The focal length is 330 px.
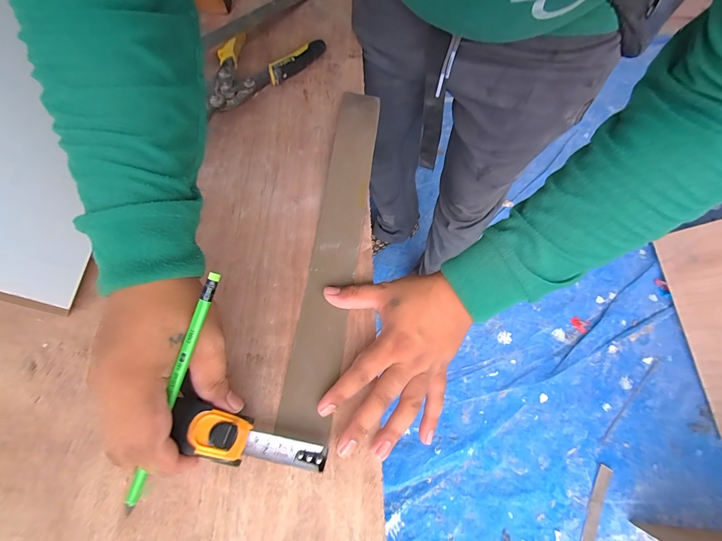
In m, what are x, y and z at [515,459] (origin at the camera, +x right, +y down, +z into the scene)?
(0.401, 0.489, 0.844)

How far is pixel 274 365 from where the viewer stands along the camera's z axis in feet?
1.00

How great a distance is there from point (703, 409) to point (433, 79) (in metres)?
1.17

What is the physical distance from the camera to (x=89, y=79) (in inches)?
8.24

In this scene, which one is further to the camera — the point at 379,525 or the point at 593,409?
the point at 593,409

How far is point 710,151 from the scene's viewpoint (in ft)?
0.70

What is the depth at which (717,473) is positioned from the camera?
85.8 centimetres

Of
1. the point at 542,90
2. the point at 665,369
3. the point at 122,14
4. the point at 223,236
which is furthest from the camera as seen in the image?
the point at 665,369

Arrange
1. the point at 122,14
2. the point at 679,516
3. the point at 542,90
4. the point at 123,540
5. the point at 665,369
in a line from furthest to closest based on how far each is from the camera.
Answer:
the point at 665,369
the point at 679,516
the point at 542,90
the point at 123,540
the point at 122,14

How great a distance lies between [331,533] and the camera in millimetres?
252

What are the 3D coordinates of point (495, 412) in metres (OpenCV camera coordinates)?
(0.364, 0.385, 0.886)

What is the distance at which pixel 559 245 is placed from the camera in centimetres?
26.0

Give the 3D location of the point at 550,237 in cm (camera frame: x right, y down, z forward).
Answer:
(15.2, -2.7, 26.2)

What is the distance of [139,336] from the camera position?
0.20 metres

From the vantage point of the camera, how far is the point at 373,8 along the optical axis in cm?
46.3

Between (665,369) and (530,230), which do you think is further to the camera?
(665,369)

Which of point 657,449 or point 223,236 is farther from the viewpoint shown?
point 657,449

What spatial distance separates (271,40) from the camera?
521 mm

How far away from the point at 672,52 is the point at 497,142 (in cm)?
26.6

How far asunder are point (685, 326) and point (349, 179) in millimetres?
1223

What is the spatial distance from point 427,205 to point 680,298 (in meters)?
0.85

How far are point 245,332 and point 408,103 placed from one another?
497mm

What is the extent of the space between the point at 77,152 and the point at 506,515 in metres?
1.03
